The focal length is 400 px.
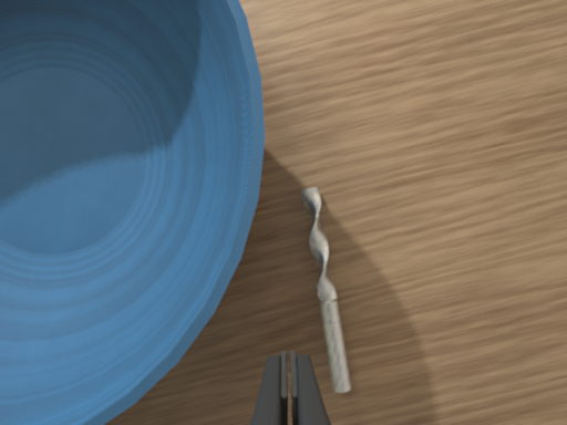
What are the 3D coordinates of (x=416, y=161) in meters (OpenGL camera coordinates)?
(0.053, 0.020, -0.159)

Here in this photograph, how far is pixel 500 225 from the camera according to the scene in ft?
0.519

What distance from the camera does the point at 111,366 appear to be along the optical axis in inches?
4.79

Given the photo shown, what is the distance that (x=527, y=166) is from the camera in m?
0.158

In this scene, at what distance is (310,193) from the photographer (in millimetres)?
155

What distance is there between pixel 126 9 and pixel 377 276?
136mm

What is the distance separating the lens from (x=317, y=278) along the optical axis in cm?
16.0

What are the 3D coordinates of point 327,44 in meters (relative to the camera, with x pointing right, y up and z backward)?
(0.018, 0.067, -0.161)

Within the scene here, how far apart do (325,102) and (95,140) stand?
93 millimetres

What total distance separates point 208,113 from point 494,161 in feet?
0.366

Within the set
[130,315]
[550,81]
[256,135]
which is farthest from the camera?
[550,81]

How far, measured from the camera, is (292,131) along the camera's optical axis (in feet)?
0.529

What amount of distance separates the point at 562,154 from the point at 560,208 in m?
0.021

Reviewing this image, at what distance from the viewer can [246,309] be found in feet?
0.529

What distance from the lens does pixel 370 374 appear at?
15.9 cm

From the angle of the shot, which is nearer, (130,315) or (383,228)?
(130,315)

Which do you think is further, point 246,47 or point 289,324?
point 289,324

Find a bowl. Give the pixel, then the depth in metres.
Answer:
(117,194), 0.159 metres
